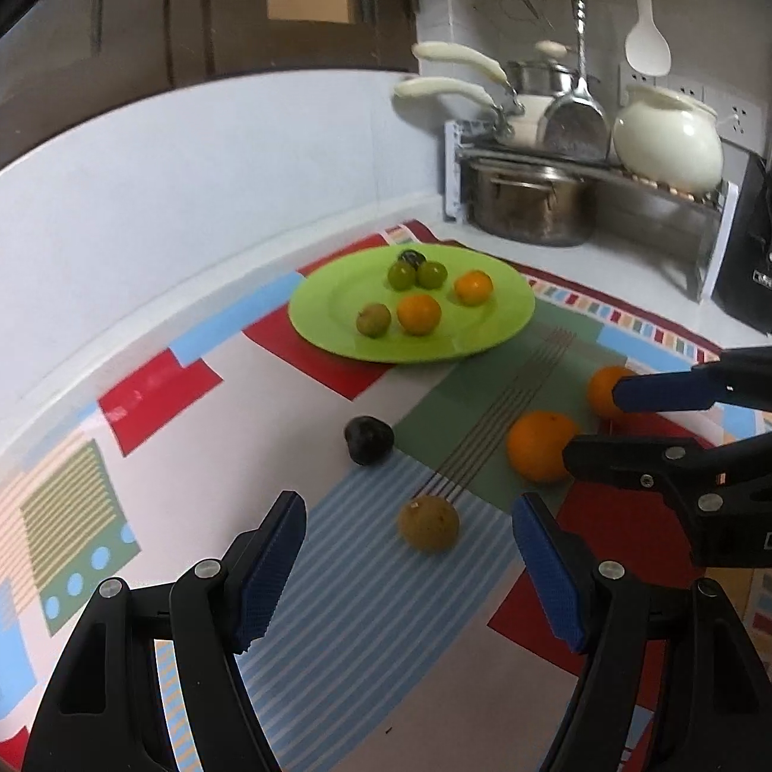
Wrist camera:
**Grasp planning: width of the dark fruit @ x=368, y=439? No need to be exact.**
approximately 27 mm

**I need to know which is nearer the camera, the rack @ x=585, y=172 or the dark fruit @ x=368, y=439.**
the dark fruit

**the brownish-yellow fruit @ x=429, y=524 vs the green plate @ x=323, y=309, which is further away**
the green plate

